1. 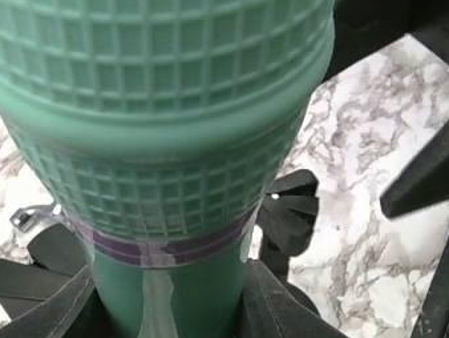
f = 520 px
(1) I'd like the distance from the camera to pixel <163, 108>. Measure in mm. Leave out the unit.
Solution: 61
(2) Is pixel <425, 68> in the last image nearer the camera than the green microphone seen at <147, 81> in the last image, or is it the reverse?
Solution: green microphone seen at <147, 81> in the last image
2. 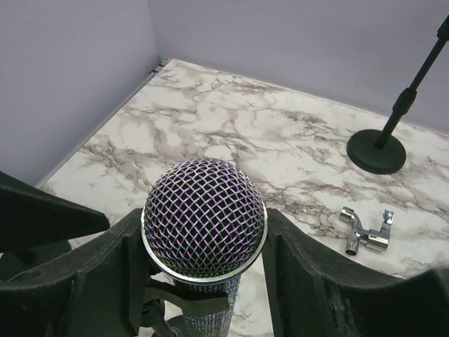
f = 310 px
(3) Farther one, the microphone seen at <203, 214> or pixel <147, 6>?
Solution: pixel <147, 6>
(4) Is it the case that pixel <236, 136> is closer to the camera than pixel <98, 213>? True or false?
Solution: false
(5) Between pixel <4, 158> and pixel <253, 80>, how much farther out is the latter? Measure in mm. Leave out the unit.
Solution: 239
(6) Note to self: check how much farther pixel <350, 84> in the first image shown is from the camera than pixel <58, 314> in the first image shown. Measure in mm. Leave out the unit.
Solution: 612
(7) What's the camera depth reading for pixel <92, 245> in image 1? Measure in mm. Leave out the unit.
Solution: 92
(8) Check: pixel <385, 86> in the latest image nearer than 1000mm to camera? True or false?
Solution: true
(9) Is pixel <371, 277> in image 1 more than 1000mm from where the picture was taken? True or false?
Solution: false
